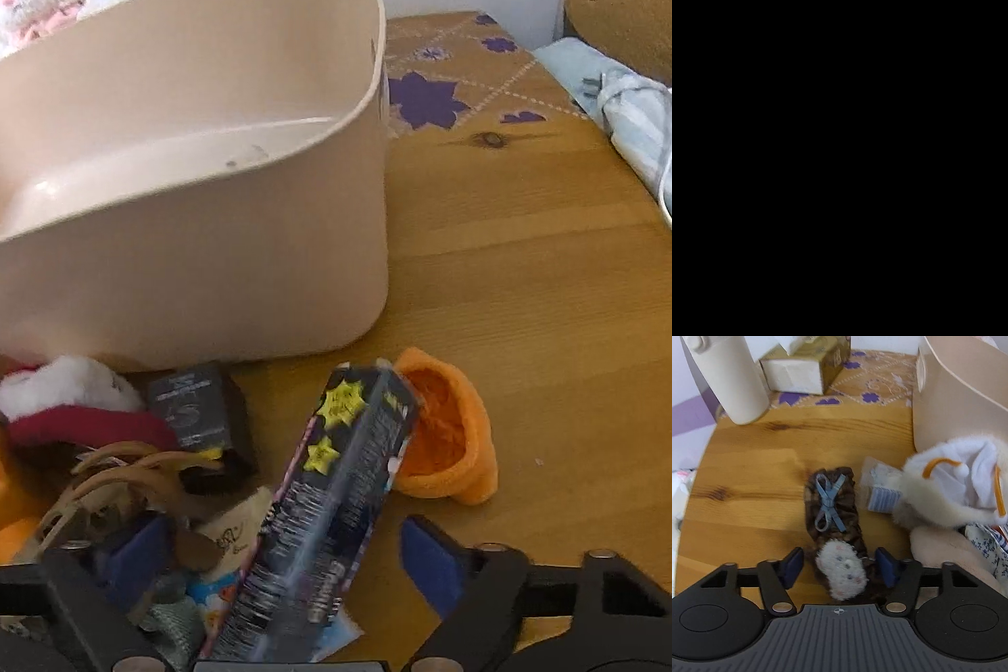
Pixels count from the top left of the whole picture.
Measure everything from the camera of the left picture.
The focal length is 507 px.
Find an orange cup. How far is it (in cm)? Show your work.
Position in the image: (444, 432)
Edge pixels: (445, 497), (446, 362)
Apparent size = √((446 − 445)² + (497 − 362)²) = 135 px
Physical size ≈ 4.9 cm
Depth = focal length × physical size ÷ apparent size = 507 × 4.9 ÷ 135 = 18.4 cm
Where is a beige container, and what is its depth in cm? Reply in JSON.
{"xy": [174, 202], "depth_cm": 12.2}
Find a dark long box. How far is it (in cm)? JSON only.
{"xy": [329, 507], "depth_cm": 14.5}
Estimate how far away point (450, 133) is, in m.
0.27
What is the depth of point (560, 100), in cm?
26.7
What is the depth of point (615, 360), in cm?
19.1
